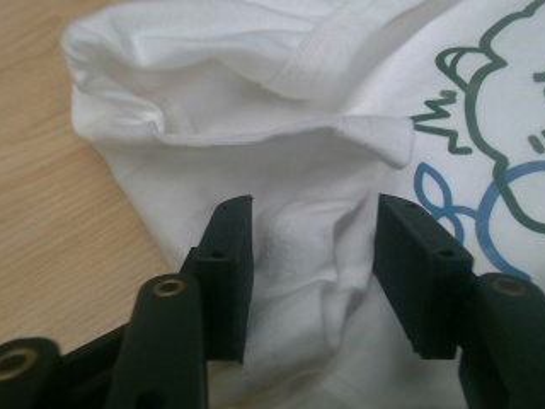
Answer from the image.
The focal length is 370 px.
Say the depth of the spot at (172, 152). Measure in centimetres. Just the number.
10.8

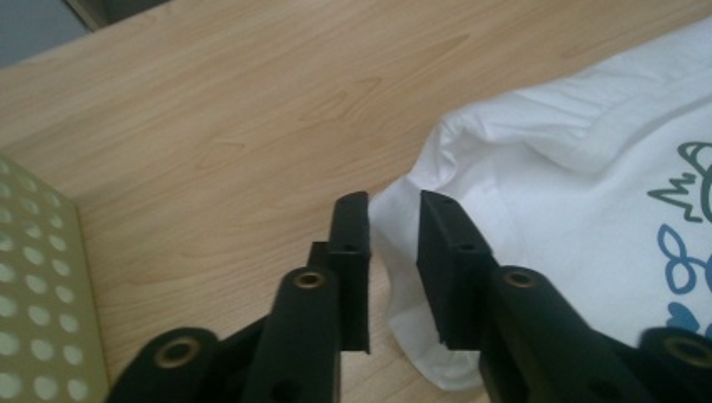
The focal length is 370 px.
Say the depth of the spot at (256, 34). Measure in centimetres. Just the number.
27.9

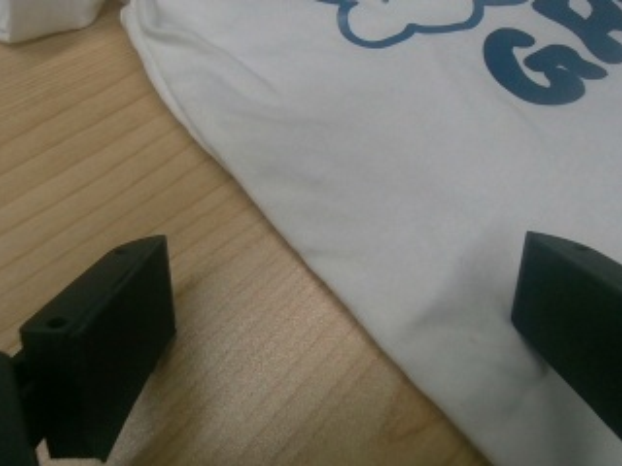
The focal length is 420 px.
Say the depth of the spot at (74, 321). Measure in centimetres. Just the number.
5.9

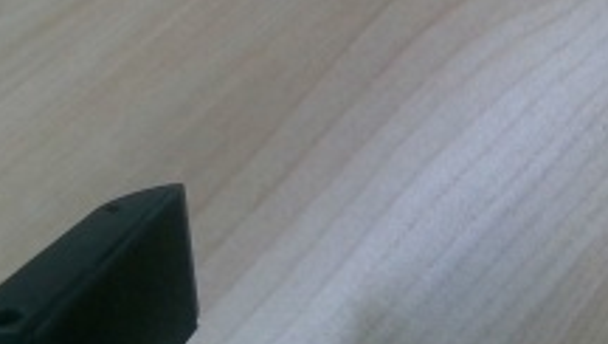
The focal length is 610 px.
Say the depth of the spot at (429, 71). Measure in centimetres. Just the number.
16.3

